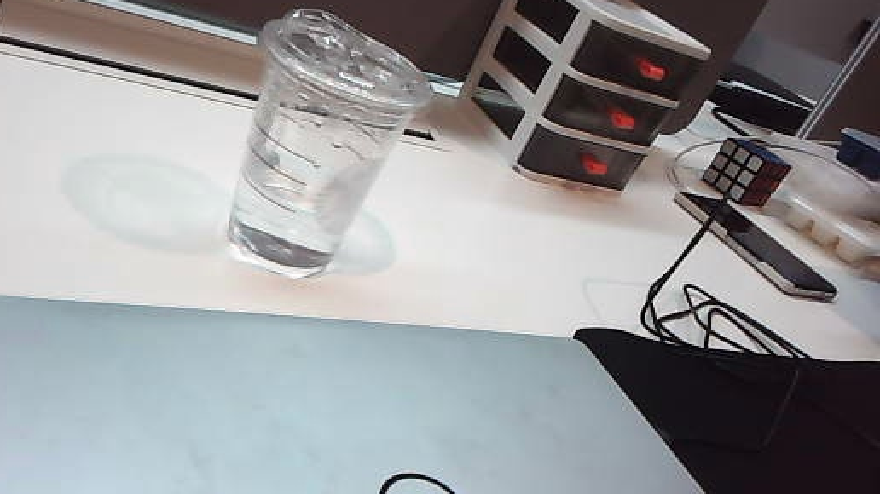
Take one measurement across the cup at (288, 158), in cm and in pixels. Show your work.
Physical size ~ 13.7 cm
Endpoints: (235, 247), (363, 34)
Apparent size = sqrt((363 - 235)**2 + (247 - 34)**2) = 249 px
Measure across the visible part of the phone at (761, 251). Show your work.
Physical size ~ 16.4 cm
Endpoints: (686, 193), (822, 299)
Apparent size = sqrt((822 - 686)**2 + (299 - 193)**2) = 172 px
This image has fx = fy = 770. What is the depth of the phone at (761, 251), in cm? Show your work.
Depth = focal length * physical size / apparent size = 770 * 16.4 / 172 = 73.4 cm
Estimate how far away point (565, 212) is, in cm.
67.3
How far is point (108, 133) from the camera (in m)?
0.493
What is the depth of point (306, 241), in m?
0.420
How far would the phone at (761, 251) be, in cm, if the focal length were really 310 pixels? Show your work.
Depth = focal length * physical size / apparent size = 310 * 16.4 / 172 = 29.6 cm
